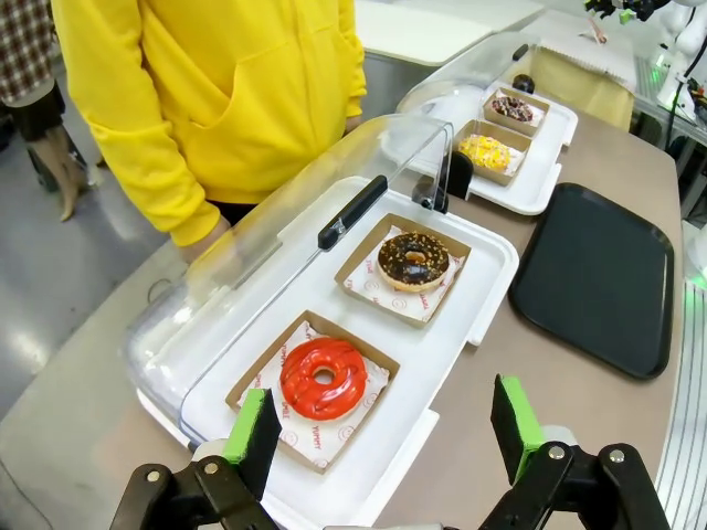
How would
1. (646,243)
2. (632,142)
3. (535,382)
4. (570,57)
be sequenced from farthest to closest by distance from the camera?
(570,57)
(632,142)
(646,243)
(535,382)

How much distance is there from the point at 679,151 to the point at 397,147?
4.900ft

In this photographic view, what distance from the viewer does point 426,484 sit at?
0.365 meters

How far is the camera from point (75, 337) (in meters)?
1.456

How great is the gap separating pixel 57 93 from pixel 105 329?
1343mm

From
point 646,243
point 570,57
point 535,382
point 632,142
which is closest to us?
point 535,382

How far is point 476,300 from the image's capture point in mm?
498

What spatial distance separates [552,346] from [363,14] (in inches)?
55.06

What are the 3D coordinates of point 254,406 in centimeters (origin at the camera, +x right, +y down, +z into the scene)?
(-3.2, 4.4, 12.2)

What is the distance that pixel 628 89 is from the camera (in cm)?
94.2

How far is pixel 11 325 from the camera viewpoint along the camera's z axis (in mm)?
1535

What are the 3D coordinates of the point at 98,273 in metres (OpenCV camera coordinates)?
(-1.293, 0.011, 1.750)

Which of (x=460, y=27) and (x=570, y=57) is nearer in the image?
(x=570, y=57)

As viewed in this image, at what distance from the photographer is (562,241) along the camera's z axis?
0.579 m

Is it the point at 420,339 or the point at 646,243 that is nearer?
the point at 420,339

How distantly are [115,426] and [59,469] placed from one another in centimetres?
121.5

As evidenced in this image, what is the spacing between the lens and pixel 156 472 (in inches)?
3.39

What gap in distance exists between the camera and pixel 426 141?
41.7 centimetres

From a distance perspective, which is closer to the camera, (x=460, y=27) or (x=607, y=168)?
(x=607, y=168)

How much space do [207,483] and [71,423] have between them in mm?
1643

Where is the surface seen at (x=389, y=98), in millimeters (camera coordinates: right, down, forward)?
(118, -569, 1238)

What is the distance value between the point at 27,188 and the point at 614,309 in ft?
11.044

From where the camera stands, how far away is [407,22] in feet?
4.158
